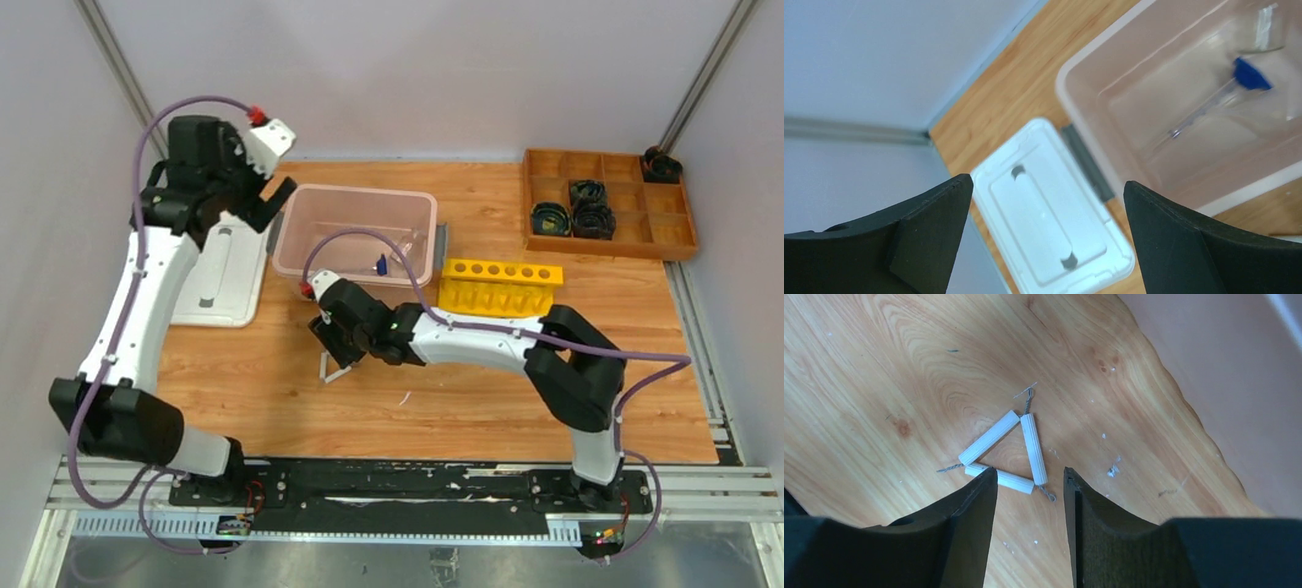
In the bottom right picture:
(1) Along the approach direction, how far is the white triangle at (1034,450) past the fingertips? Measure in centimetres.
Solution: 4.3 centimetres.
